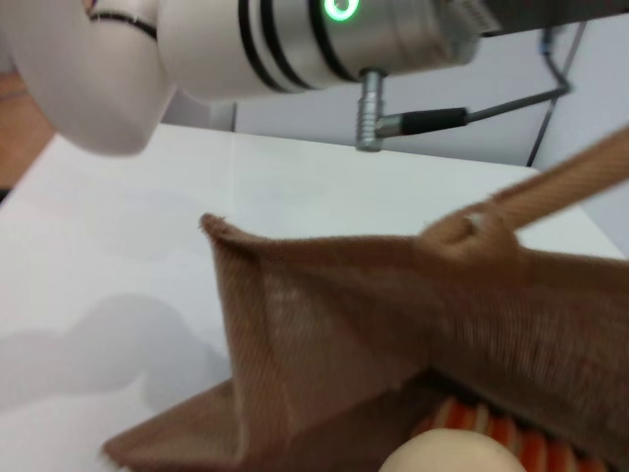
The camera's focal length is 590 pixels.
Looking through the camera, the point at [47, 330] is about 38.5 cm away.
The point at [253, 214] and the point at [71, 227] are 16.2 cm apart.
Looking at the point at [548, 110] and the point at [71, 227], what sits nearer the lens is the point at [71, 227].
